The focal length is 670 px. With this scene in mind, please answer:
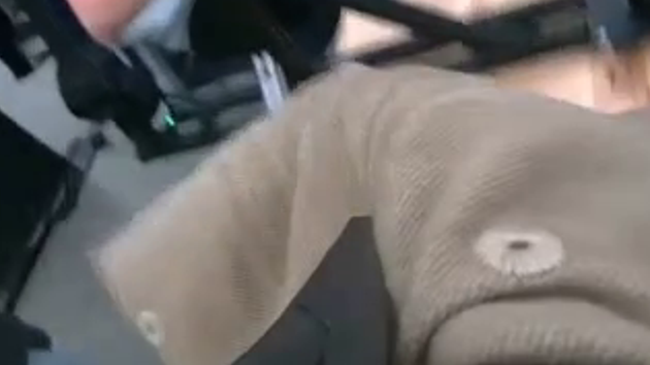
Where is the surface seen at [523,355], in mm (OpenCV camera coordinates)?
(19, 16, 64)

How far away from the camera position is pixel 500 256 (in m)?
0.080

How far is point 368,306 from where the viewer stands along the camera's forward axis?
0.075m

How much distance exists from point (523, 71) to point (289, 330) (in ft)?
2.032

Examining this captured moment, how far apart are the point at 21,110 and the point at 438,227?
301.4cm

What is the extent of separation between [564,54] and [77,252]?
6.977 feet

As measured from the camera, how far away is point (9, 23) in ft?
6.941

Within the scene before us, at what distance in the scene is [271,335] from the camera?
6.8 cm

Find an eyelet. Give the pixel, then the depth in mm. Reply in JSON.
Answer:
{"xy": [516, 250], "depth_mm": 82}

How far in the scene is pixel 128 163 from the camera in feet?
8.453

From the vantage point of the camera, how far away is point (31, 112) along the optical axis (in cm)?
282.0

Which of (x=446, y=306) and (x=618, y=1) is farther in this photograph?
(x=618, y=1)

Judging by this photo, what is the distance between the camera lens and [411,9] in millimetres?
627

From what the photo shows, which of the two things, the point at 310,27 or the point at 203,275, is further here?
the point at 310,27

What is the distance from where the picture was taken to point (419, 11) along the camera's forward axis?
24.73 inches

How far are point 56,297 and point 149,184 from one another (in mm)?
491

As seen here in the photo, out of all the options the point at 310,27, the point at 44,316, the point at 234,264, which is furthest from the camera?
the point at 44,316

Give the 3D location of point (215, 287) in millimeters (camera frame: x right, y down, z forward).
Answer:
(-22, 21, 136)
